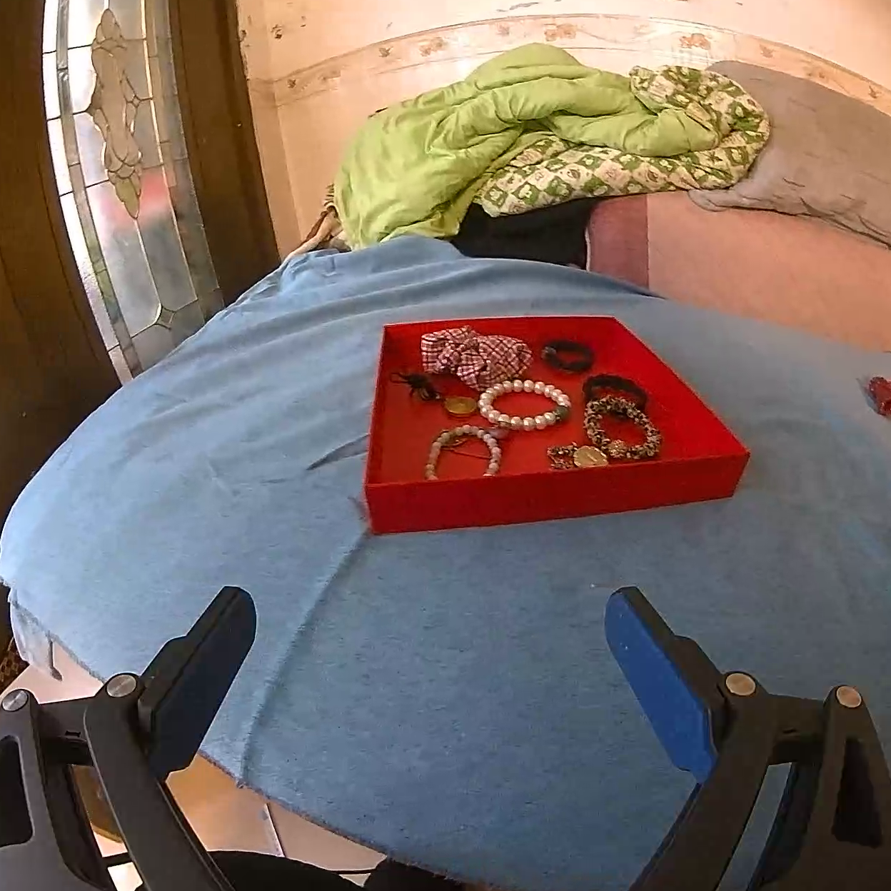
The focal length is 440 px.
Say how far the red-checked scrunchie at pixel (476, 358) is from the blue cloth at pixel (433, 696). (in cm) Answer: 26.0
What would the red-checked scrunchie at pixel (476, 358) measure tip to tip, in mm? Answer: 93
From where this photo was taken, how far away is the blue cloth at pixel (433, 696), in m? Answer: 0.169
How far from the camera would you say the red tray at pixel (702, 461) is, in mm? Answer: 222
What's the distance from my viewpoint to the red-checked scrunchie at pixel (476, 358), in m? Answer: 0.348
